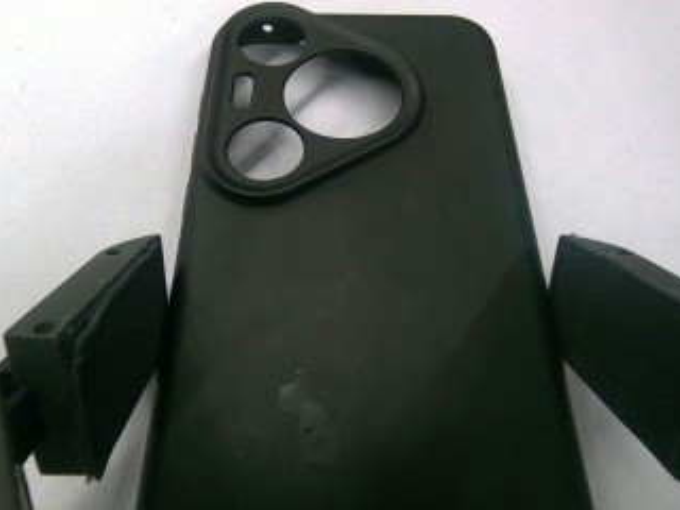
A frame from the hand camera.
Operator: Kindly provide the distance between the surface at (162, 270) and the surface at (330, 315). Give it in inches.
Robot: ~1.3in.
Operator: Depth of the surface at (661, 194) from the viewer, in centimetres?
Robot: ~12.0cm.
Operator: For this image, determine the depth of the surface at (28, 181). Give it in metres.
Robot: ~0.112m.
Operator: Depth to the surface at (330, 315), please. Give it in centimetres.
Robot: ~8.2cm.
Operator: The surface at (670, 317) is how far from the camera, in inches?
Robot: ~2.6in.
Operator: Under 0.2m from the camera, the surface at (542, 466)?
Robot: Yes.
